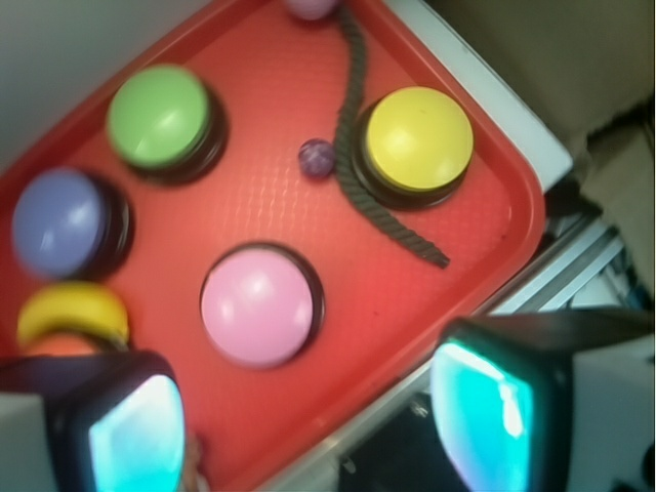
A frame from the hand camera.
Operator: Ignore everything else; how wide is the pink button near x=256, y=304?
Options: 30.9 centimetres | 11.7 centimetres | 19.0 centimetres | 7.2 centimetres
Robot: 7.2 centimetres
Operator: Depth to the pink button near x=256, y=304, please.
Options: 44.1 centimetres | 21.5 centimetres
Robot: 21.5 centimetres
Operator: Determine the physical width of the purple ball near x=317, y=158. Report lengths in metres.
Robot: 0.025 metres
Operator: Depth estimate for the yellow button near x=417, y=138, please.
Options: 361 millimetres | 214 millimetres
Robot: 214 millimetres
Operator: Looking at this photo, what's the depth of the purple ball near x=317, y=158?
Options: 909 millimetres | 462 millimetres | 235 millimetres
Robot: 235 millimetres
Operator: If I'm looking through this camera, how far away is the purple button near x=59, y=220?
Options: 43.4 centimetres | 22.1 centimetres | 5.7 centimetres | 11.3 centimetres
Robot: 22.1 centimetres
